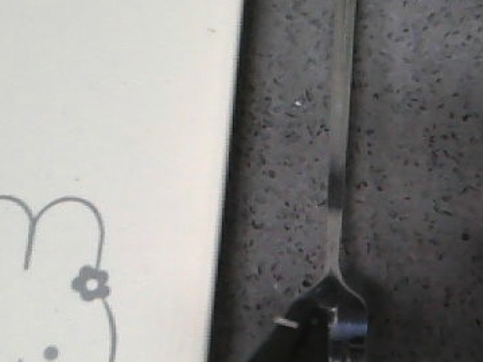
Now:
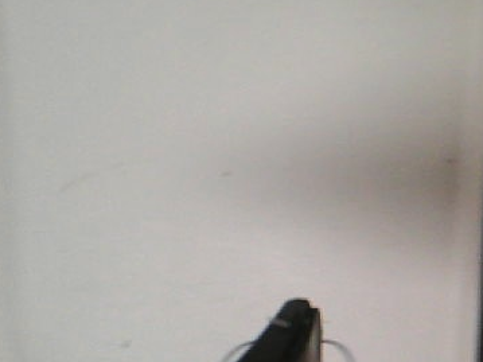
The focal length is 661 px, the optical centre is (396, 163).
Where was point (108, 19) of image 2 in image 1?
out of view
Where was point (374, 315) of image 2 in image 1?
[128, 177]
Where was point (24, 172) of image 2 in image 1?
out of view
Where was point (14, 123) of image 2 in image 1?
out of view
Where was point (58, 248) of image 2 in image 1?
out of view
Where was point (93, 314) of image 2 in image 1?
out of view
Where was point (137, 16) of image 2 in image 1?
out of view
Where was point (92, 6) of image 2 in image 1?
out of view
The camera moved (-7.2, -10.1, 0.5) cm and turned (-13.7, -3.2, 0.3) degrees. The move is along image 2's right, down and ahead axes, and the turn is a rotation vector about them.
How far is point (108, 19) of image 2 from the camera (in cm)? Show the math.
In image 1: out of view, so can't triangulate
Estimated depth ≈ 21.9 cm
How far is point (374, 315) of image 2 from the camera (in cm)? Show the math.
In image 1: (128, 177)
Lens distortion: small
Without the rotation = (128, 177) rotated by (13.7, 3.2, -0.3) degrees = (164, 19)
Parallax in y = 19 - 315 = -296 px
Pixels from centre = 19 - 163 = -144 px
Depth = (focal length × move down - pixels from centre × move ahead) / parallax = (661 × (-10.1) - (-144) × 0.5) / (-296) = (-6676.1 - (-72)) / (-296) = -6604.1 / (-296) = 22.3 cm
